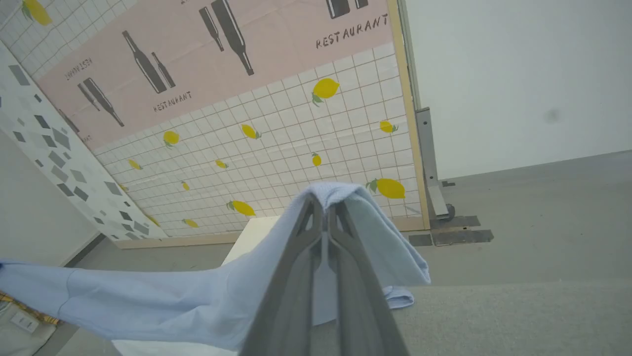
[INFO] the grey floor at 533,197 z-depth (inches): 31
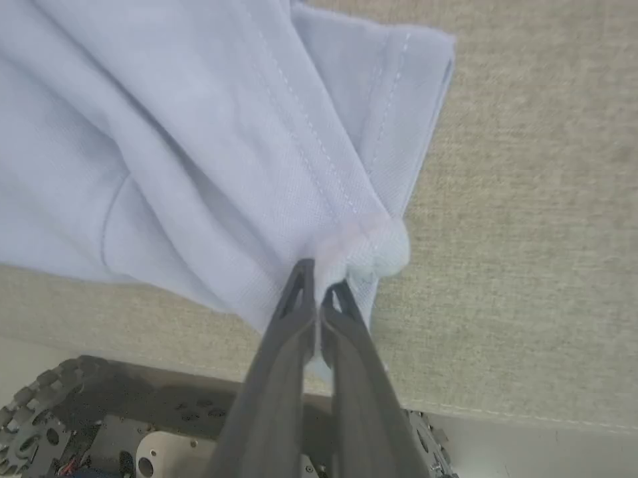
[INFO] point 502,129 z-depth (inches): 4
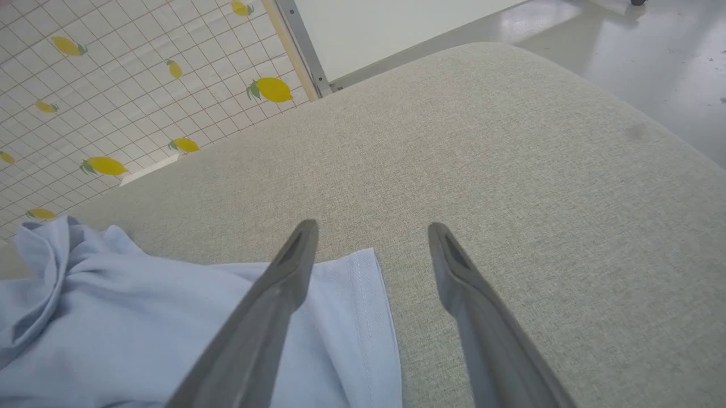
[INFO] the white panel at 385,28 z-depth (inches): 37
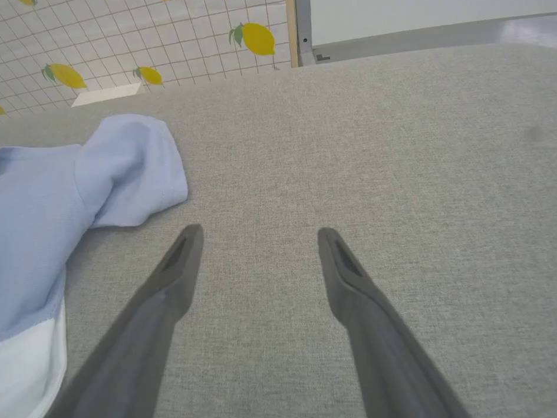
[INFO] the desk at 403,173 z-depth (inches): 9
